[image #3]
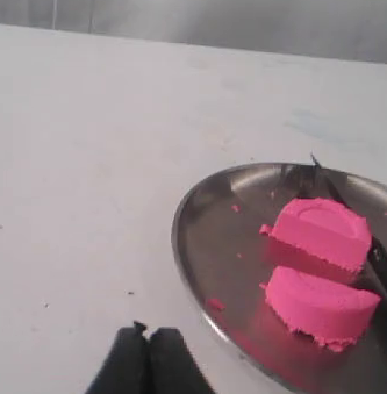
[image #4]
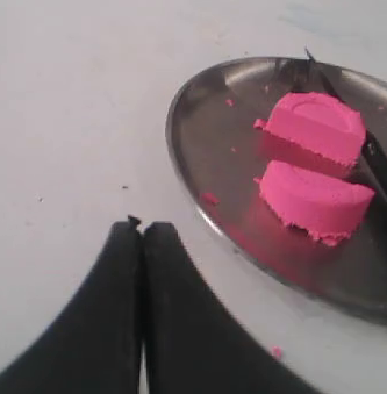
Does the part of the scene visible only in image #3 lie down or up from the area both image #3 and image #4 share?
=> up
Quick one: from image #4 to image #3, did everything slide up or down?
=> down
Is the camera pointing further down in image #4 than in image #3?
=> yes
